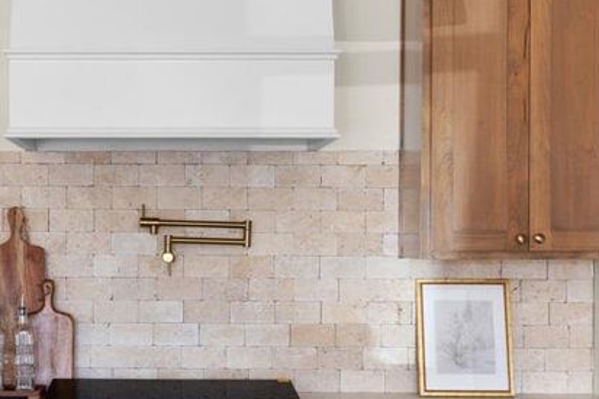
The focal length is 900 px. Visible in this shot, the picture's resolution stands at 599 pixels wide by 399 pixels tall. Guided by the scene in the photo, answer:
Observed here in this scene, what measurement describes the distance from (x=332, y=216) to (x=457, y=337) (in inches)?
19.9

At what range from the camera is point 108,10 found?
2.26m

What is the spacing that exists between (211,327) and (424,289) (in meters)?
0.64

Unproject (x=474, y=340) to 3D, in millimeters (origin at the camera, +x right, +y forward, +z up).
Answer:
(506, 2780, -412)

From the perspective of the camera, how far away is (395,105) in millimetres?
2783

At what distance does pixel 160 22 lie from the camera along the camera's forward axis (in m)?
2.28

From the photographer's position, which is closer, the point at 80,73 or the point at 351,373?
the point at 80,73

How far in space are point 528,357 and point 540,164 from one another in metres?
0.64

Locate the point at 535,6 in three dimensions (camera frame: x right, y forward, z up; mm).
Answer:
(624, 2528, 518)

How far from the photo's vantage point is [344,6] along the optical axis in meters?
2.75

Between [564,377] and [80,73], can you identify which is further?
[564,377]

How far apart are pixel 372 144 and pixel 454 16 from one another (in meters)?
0.47

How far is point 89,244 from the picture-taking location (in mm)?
2650

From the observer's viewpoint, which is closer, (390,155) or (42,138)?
(42,138)

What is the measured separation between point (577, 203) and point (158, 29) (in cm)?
121

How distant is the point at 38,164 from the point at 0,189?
136 mm

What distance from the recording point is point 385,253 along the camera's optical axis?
9.13ft

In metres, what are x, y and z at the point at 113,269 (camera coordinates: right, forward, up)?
(-0.55, 2.66, -0.21)

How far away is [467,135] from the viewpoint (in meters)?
2.52

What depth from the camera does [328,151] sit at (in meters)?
2.76

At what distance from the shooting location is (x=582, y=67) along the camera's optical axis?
2551mm
